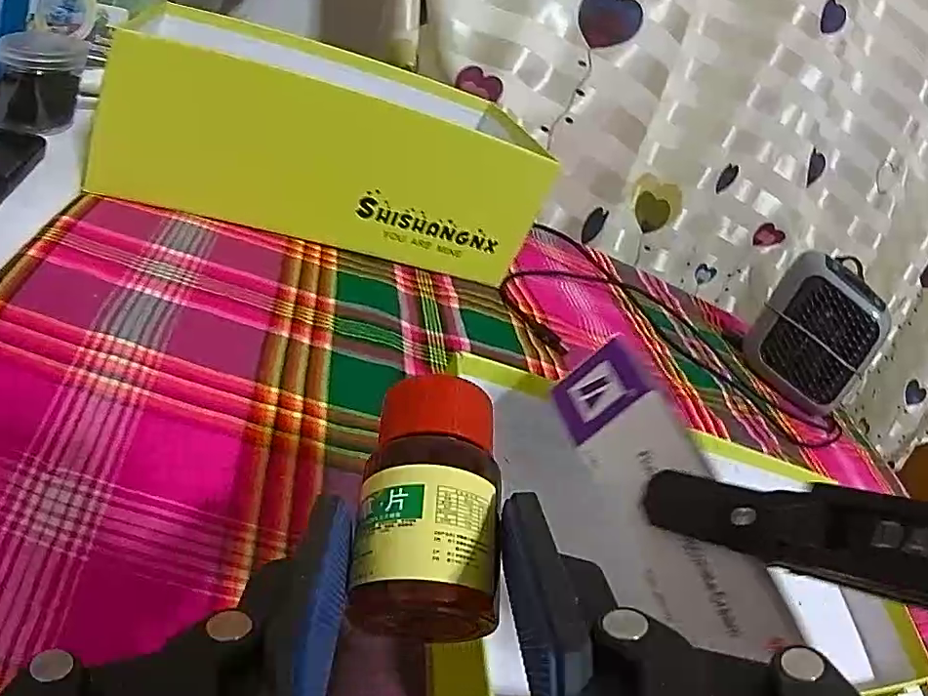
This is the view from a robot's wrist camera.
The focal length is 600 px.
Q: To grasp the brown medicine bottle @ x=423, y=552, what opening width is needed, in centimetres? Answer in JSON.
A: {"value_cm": 2.8}
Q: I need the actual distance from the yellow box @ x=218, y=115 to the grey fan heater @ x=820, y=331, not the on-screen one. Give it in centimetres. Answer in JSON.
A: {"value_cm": 51.3}
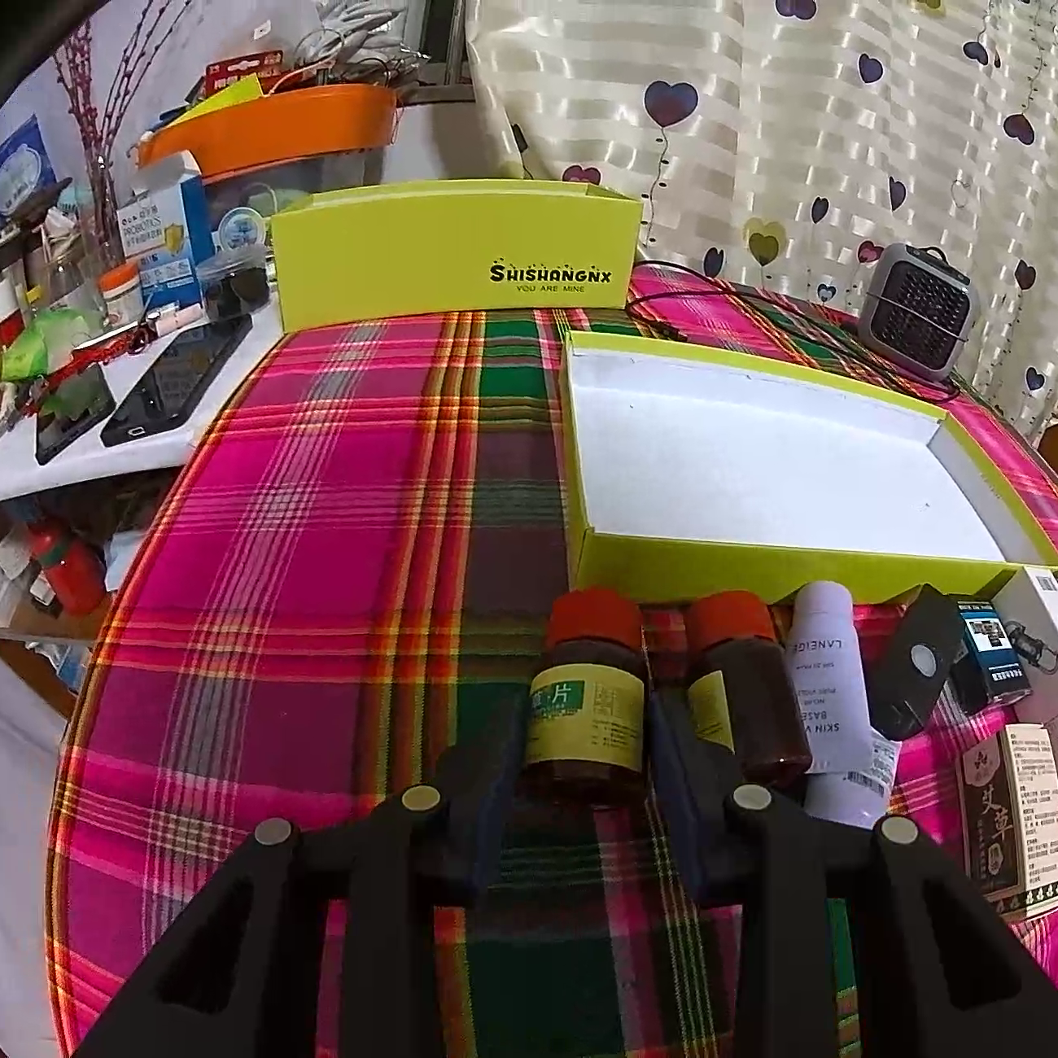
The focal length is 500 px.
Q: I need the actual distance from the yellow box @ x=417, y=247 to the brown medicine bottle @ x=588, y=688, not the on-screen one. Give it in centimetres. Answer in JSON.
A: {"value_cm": 32.9}
